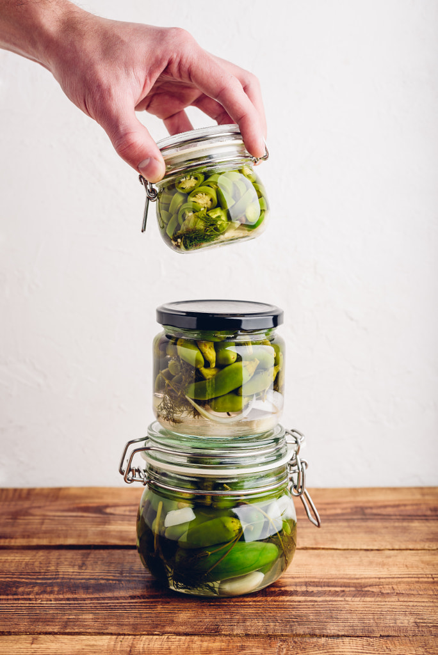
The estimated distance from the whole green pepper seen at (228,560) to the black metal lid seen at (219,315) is 15 cm.
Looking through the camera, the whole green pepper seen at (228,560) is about 52 cm away.
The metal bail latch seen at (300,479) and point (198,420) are 11 cm apart.
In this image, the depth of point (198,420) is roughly 53 cm.
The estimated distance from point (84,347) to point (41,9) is 30 cm.
